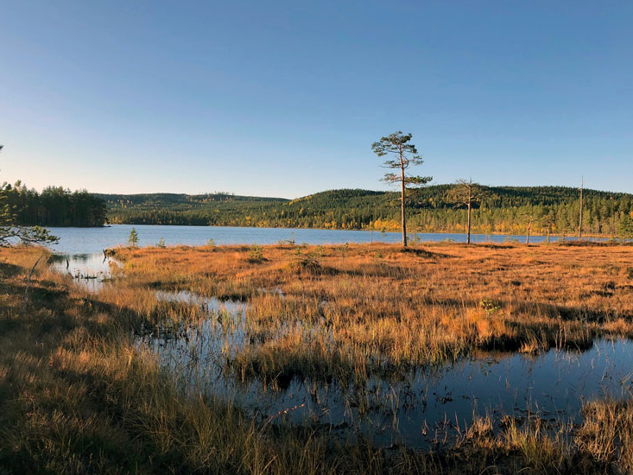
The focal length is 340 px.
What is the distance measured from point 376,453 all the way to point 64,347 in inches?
248

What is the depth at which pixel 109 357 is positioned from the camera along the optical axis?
6304 mm

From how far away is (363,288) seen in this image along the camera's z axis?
15.3 meters

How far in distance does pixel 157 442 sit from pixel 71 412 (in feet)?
3.65

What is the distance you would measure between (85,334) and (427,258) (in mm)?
26515

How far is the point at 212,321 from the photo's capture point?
10344 mm

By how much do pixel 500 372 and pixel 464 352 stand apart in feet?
3.65

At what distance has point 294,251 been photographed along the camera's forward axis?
34294 mm

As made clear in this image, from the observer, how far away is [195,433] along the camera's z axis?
4336mm

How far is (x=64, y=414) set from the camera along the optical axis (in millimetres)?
4047

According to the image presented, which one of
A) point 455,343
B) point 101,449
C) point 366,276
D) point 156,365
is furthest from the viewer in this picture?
point 366,276

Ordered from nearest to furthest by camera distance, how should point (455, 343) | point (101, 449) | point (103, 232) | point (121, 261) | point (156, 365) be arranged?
point (101, 449) → point (156, 365) → point (455, 343) → point (121, 261) → point (103, 232)

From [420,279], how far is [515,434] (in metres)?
14.0

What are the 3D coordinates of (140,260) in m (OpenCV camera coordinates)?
(-13.93, 1.87, 27.66)

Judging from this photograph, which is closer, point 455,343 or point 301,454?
point 301,454

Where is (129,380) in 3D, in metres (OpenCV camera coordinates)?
(-2.96, 2.28, 5.53)

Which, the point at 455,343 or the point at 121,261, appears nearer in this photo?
the point at 455,343

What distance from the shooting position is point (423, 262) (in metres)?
26.0

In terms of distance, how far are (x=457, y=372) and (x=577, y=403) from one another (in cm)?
196

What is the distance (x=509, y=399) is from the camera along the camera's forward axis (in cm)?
562

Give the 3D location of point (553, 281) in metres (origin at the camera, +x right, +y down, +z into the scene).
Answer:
(12.21, 2.28, 17.24)

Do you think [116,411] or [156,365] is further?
[156,365]

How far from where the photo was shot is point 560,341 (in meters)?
8.27
